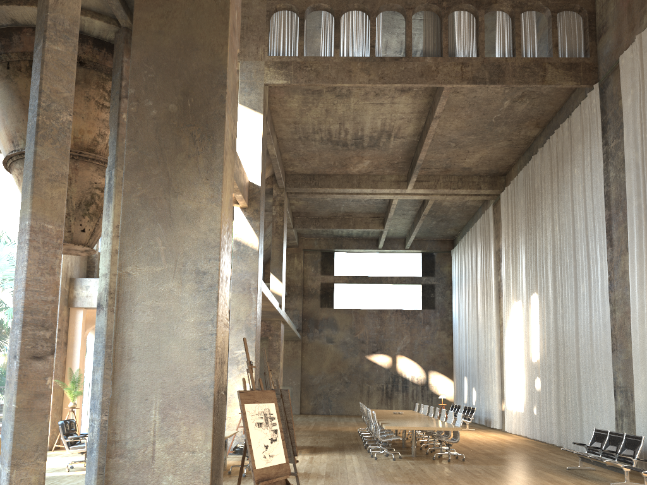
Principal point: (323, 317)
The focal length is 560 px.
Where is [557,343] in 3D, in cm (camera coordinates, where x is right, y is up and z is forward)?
(634, -71, 1503)

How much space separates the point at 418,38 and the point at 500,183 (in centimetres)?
587

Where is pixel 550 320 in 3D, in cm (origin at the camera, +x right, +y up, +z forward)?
(637, -8, 1556)

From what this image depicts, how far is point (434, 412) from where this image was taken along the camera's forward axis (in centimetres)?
2888

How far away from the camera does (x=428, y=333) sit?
96.3 ft

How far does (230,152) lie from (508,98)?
37.1 ft

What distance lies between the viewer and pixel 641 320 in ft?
35.6

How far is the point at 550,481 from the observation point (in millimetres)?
9670

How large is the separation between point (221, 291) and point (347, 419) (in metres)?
20.7

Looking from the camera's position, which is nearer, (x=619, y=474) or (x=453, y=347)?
(x=619, y=474)

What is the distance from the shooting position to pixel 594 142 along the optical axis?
42.7 feet

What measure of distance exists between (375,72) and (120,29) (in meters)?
7.40

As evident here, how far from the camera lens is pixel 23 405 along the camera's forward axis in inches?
198

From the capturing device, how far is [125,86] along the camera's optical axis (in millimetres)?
7338

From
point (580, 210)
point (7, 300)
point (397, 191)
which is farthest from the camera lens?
point (7, 300)

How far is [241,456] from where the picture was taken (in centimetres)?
1212

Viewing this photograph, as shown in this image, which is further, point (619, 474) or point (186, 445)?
point (619, 474)

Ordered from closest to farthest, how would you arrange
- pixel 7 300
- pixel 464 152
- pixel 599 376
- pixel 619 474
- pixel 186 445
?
pixel 186 445 < pixel 619 474 < pixel 599 376 < pixel 464 152 < pixel 7 300

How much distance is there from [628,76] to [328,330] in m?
19.8

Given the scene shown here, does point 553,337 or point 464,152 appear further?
point 464,152

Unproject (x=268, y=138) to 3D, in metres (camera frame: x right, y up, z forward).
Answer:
(-1.62, 5.32, 16.49)

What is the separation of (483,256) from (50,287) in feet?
65.1

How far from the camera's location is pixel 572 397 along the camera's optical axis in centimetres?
1404
